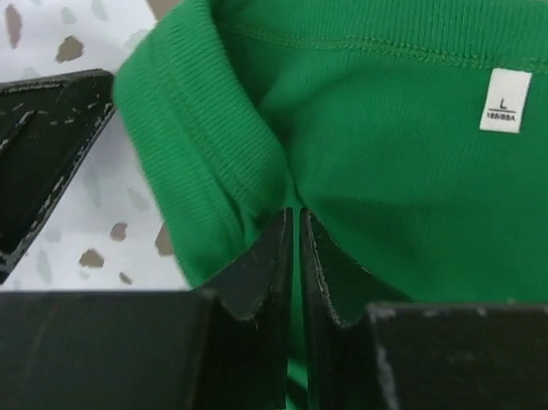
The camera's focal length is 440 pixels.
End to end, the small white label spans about 1.8 centimetres.
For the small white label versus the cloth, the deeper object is the cloth.
